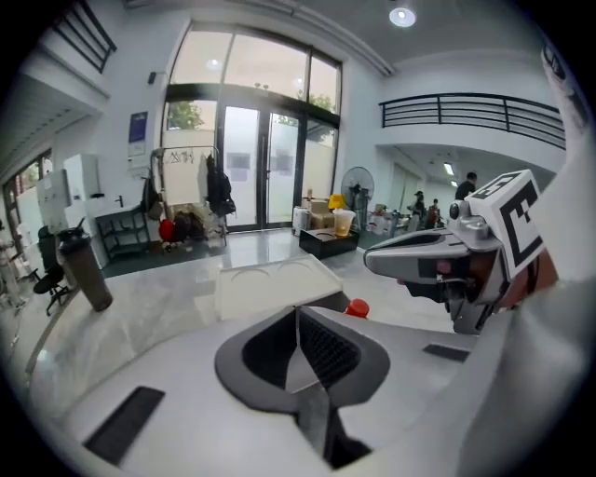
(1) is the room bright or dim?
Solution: bright
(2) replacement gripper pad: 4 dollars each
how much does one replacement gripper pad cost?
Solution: one replacement gripper pad costs 4 dollars.
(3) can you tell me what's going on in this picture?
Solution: it's a fisheye view from a gripper in a bright, high-ceilinged room with tall glass doors, a clothes rack, a standing fan and a few people in the background.
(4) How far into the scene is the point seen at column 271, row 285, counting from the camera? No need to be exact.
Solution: 0.3 metres.
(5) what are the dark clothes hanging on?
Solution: a clothes rack
